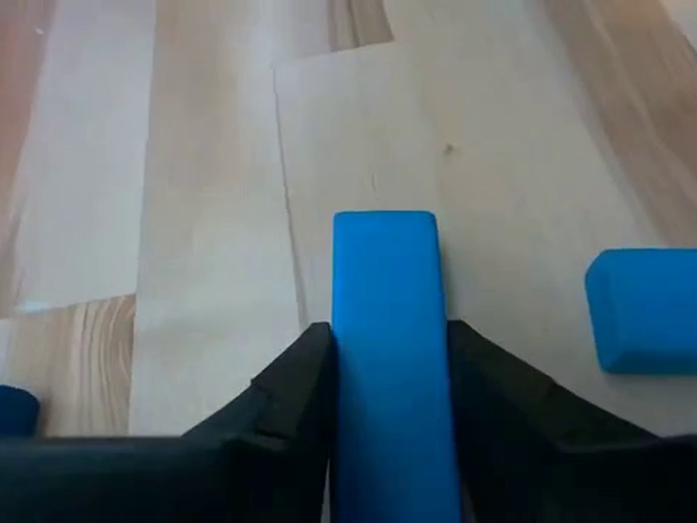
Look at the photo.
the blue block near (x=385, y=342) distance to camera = 9.3 centimetres.
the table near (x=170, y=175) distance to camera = 13.9 centimetres.
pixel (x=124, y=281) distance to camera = 12.5 centimetres.
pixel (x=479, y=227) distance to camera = 12.1 centimetres.
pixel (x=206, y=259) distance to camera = 12.6 centimetres.
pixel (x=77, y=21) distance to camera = 17.4 centimetres.
